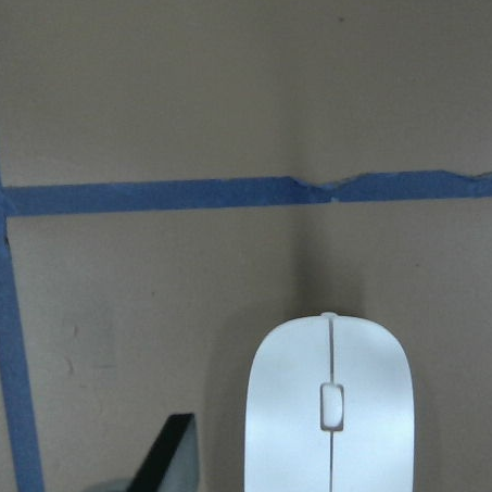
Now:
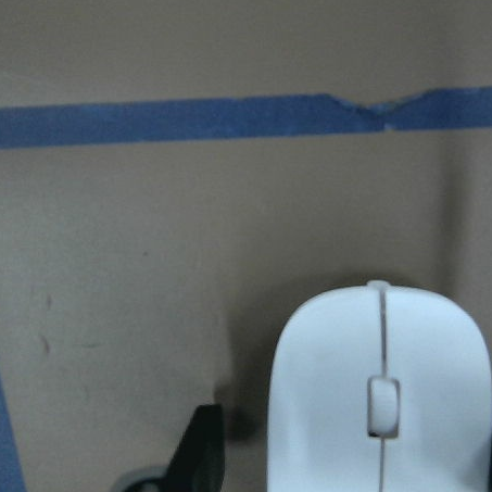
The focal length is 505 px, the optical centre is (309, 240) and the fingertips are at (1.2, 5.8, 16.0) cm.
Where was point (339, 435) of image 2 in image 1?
[299, 430]
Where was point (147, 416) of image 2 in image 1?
[148, 424]
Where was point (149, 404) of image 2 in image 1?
[150, 414]
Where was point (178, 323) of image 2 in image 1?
[176, 347]
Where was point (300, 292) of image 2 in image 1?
[270, 322]
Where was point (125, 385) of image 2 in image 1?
[132, 398]
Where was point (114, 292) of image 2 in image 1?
[127, 324]
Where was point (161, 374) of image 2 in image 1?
[161, 389]
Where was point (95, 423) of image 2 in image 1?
[105, 431]
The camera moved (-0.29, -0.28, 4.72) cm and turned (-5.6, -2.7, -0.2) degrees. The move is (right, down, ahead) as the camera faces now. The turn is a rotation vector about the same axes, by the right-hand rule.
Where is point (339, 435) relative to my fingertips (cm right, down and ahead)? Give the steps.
Match in image 1: (299, 430)
Lens distortion: small
Without the rotation = (299, 430) rotated by (5.6, 2.7, 0.2) degrees = (322, 376)
Parallax in y = 376 − 435 = -59 px
Pixels from centre = 376 − 240 = 136 px
Depth = (focal length × move down − pixels from centre × move ahead) / parallax = (505 × (-0.28) − 136 × 4.72) / (-59) = (-141.4 − 641.92) / (-59) = -783.32 / (-59) = 13.3 cm
Right of the camera = (x − centre x) × depth / focal length = (339 − 309) × 13.3 / 505 = 0.8 cm
Down from the camera = (y − centre y) × depth / focal length = (435 − 240) × 13.3 / 505 = 5.1 cm
From the fingertips = (right, down, depth) − fingertips = (0.8, 5.1, 13.3) − (1.2, 5.8, 16.0) = (-0.4, -0.7, -2.7) cm
Between the fingers? maybe
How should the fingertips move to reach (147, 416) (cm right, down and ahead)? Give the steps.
Match in image 1: (148, 424)
Lens distortion: small
Without the rotation = (148, 424) rotated by (5.6, 2.7, 0.2) degrees = (178, 367)
Parallax in y = 367 − 416 = -49 px
Pixels from centre = 367 − 240 = 127 px
Depth = (focal length × move down − pixels from centre × move ahead) / parallax = (505 × (-0.28) − 127 × 4.72) / (-49) = (-141.4 − 599.44) / (-49) = -740.84 / (-49) = 15.1 cm
Right of the camera = (x − centre x) × depth / focal length = (147 − 309) × 15.1 / 505 = -4.8 cm
Down from the camera = (y − centre y) × depth / focal length = (416 − 240) × 15.1 / 505 = 5.3 cm
From the fingertips = (right, down, depth) − fingertips = (-4.8, 5.3, 15.1) − (1.2, 5.8, 16.0) = (-6.0, -0.5, -0.9) cm
Between the fingers? no
